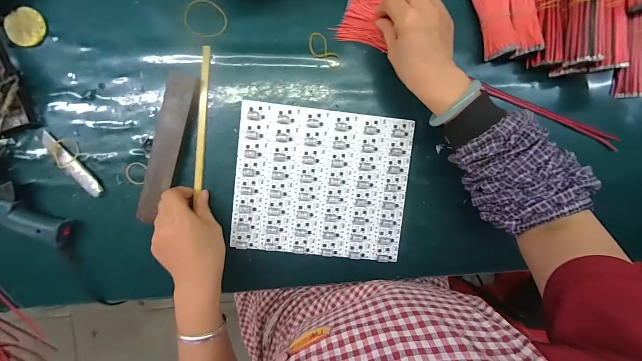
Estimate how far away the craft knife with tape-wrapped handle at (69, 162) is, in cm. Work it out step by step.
Opposite edges: (41, 137), (101, 193)
True span ≈ 11.0 cm
Apparent span = √((101 − 41)² + (193 − 137)²) = 82 px
Focal length ≈ 290 px
Distance from the camera = focal length × true span ÷ apparent span = 290 × 11.0 ÷ 82 = 38.9 cm
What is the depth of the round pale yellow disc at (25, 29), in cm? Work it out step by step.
Opposite edges: (3, 26), (47, 26)
True span ≈ 5.6 cm
Apparent span = 47 − 3 = 44 px
Distance from the camera = focal length × true span ÷ apparent span = 290 × 5.6 ÷ 44 = 36.9 cm
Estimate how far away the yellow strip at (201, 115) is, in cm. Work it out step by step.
Opposite edges: (207, 45), (197, 196)
True span ≈ 20.5 cm
Apparent span = √((207 − 197)² + (196 − 45)²) = 151 px
Distance from the camera = focal length × true span ÷ apparent span = 290 × 20.5 ÷ 151 = 39.4 cm
